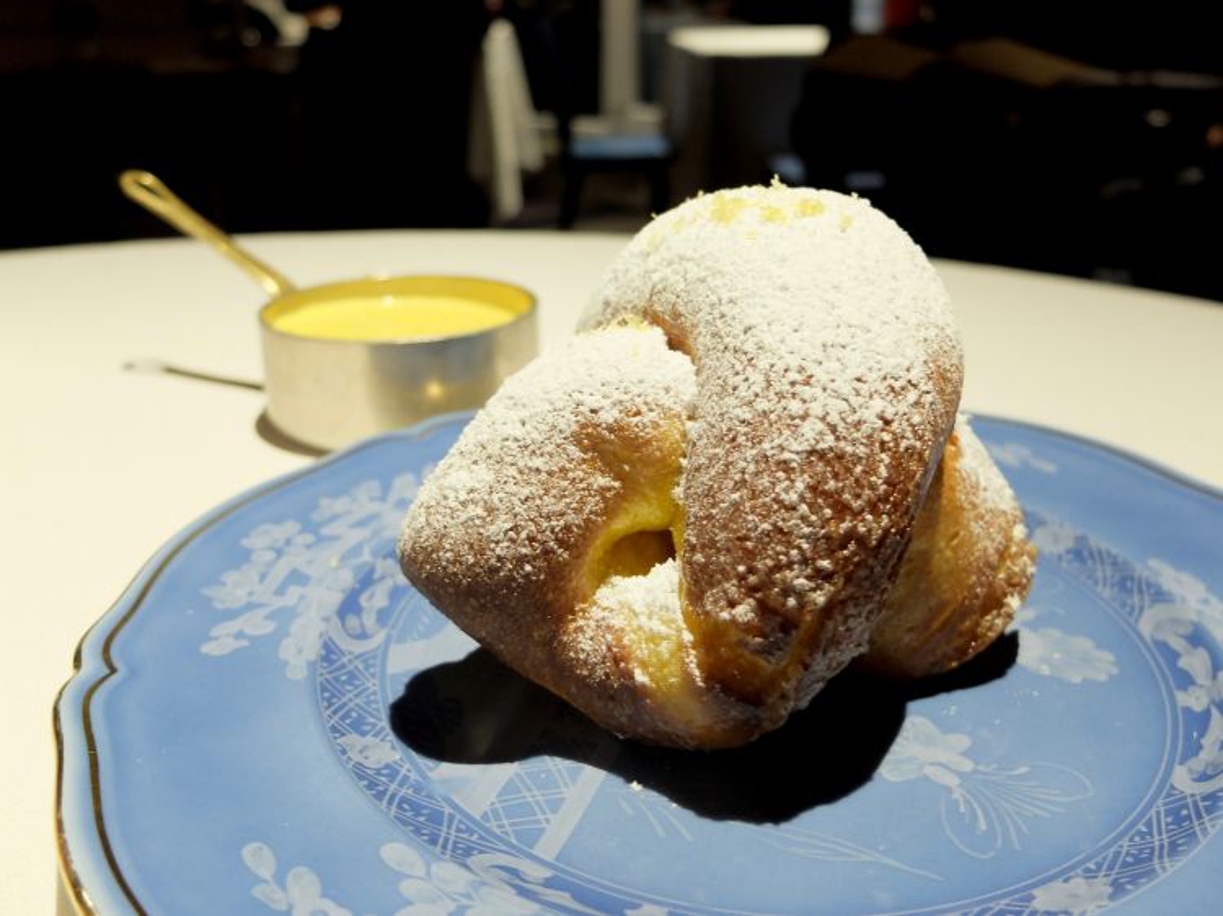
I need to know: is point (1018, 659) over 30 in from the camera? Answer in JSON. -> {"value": false}
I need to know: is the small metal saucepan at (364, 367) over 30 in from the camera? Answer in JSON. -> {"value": false}
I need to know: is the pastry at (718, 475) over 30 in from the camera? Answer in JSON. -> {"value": false}
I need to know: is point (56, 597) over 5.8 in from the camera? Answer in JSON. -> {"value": true}
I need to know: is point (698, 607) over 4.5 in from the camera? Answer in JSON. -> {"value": true}
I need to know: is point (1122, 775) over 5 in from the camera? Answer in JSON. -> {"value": true}
